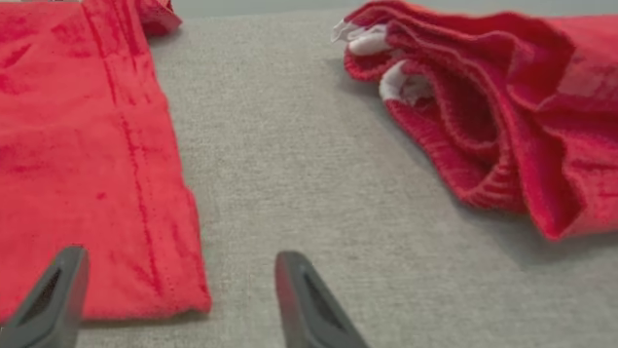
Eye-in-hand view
Prompt: Looking at this photo, what's the depth of point column 57, row 40?
Response: about 0.255m

Prompt: Tell me the distance from the viewpoint to point column 301, row 90.
Response: about 0.253m

Prompt: Which is at a greater distance from the camera, point column 78, row 289 or point column 121, row 81?
Response: point column 121, row 81

Prompt: Along the viewing direction, how far away is point column 378, row 300?
Response: about 0.154m

